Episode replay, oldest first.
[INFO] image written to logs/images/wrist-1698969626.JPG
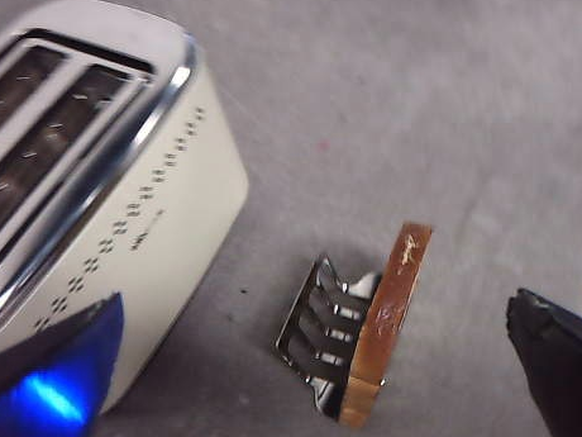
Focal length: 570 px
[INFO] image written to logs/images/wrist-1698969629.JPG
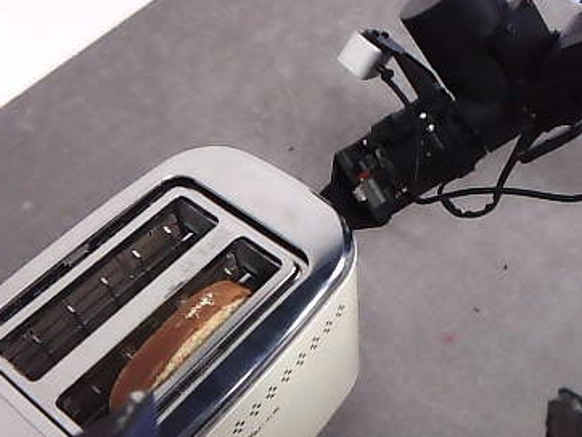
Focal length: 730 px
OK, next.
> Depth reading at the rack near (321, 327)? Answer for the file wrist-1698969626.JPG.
42.9 cm
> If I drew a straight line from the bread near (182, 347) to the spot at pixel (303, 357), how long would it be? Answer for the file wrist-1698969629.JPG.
7.3 cm
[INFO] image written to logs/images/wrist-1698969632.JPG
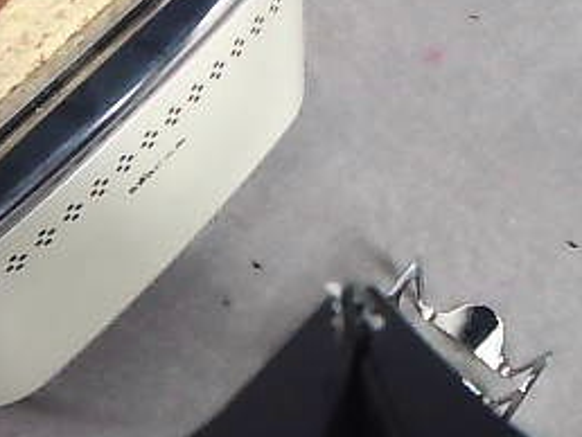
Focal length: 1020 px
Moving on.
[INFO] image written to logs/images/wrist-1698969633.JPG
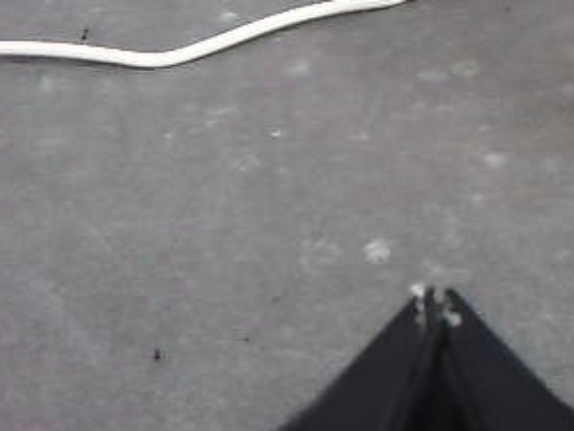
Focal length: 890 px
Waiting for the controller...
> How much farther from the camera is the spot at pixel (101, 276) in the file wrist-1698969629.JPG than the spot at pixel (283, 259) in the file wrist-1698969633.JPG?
11.9 cm
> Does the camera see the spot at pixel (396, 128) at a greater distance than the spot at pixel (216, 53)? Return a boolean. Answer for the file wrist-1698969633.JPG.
False
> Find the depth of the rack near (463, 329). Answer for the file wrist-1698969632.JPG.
51.4 cm
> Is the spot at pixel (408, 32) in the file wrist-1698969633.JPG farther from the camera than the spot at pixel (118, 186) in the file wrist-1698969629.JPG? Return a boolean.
False
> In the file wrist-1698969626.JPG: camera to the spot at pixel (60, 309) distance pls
33.2 cm
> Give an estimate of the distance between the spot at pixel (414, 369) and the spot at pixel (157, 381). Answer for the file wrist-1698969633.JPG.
19.7 cm
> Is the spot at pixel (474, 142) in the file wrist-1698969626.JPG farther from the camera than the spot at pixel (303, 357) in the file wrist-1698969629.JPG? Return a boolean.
True
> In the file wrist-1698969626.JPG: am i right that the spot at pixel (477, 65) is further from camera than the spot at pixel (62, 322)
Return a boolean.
True
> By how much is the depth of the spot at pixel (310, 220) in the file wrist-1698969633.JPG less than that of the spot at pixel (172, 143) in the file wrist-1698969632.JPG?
7.8 cm
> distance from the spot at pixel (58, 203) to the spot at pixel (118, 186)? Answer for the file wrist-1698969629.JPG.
5.6 cm
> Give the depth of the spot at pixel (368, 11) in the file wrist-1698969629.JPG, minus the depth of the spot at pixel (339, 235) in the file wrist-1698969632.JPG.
31.9 cm
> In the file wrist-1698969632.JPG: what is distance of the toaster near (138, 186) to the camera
42.4 cm
